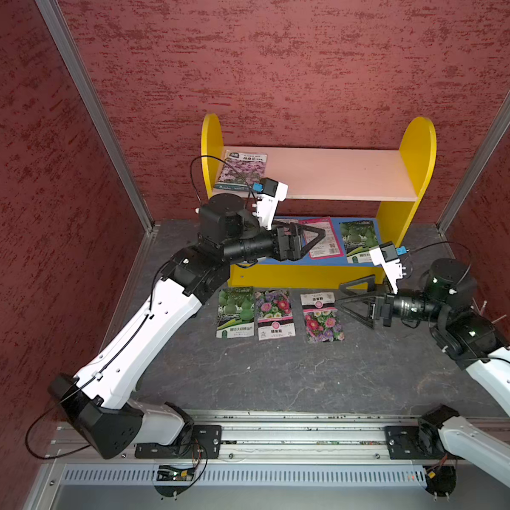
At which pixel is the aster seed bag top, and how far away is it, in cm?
(275, 320), 96.6 cm
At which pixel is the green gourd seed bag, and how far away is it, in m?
(235, 318), 0.968 m
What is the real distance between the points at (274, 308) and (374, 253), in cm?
49.8
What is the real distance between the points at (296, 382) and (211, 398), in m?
0.234
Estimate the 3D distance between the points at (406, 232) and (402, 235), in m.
0.013
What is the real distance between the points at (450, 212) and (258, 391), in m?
0.969
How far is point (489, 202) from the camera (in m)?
1.009
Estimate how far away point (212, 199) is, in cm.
48.8
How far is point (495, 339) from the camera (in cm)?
49.3
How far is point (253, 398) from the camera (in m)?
0.825
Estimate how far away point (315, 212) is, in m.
1.240
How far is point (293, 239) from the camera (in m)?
0.532
